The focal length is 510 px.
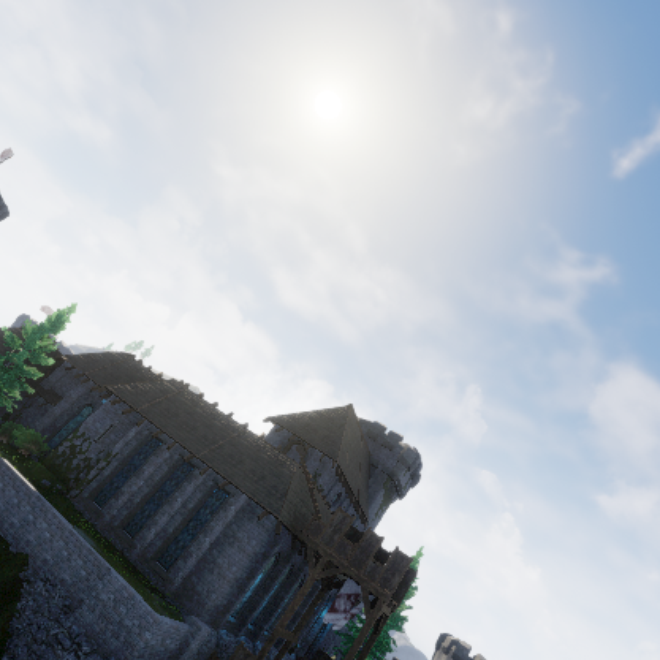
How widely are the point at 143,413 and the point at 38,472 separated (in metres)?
6.62

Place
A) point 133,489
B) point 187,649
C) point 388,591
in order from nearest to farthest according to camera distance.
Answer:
point 187,649 → point 388,591 → point 133,489

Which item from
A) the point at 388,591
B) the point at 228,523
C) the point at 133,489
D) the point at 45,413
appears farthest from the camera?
the point at 45,413

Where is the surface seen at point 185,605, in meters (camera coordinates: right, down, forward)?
(-6.99, 13.85, 27.17)

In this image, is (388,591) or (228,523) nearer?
(388,591)

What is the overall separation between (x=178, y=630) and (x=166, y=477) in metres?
9.35

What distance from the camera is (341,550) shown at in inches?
1126

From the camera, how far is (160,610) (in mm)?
24214

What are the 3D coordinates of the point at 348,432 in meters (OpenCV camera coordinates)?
(1.94, 8.79, 43.73)

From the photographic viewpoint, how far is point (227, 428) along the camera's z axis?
1338 inches

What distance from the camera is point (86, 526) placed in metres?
27.3

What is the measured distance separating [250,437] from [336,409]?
12.4 meters

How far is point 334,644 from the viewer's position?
7120cm

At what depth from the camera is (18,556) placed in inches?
1014

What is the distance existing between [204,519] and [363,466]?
2284cm

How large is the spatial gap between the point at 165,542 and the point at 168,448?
5.30 m

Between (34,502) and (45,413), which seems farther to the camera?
(45,413)

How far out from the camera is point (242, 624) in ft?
99.9

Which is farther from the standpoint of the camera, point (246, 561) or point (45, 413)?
point (45, 413)

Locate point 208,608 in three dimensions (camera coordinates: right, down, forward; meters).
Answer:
(-5.89, 14.03, 27.08)

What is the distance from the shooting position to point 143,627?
22506 mm

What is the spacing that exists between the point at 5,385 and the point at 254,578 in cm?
1901

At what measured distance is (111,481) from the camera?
32382 millimetres
